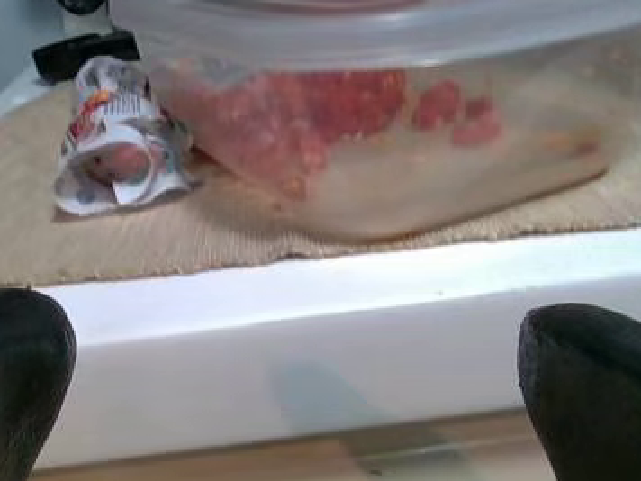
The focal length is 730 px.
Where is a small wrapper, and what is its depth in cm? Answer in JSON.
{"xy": [121, 152], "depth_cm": 22.0}
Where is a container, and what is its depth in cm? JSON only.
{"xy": [397, 89], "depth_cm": 15.7}
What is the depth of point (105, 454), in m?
0.18
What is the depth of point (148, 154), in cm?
22.1
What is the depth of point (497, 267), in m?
0.17
